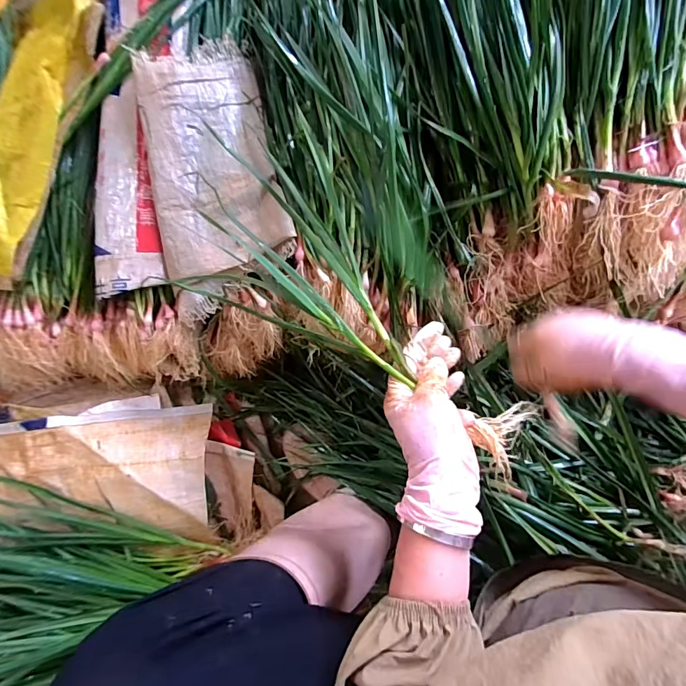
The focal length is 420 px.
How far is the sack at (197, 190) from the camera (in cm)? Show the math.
Endpoints: (143, 52), (188, 322)
Physical span ≈ 36.2 cm
Apparent span = √((188 − 143)² + (322 − 52)²) = 274 px
Depth = focal length × physical span / apparent span = 420 × 36.2 / 274 = 55.5 cm
